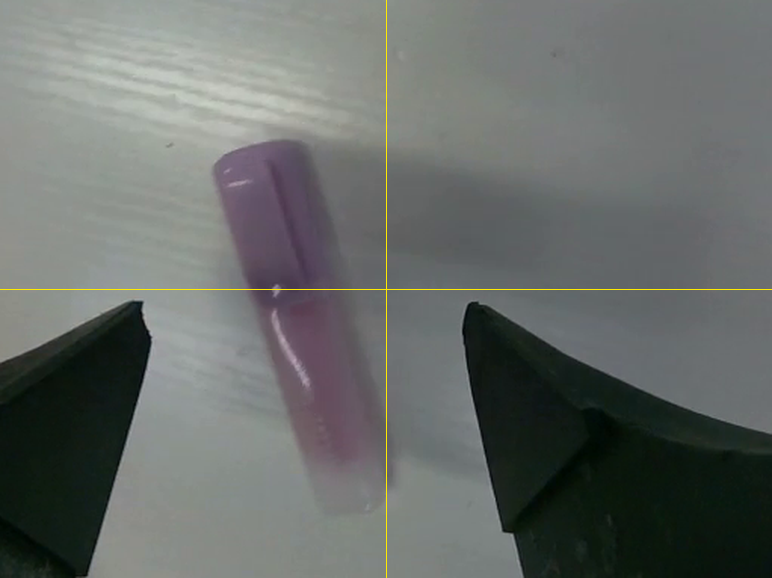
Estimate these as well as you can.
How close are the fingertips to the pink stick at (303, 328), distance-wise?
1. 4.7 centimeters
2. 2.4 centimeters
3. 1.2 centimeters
2
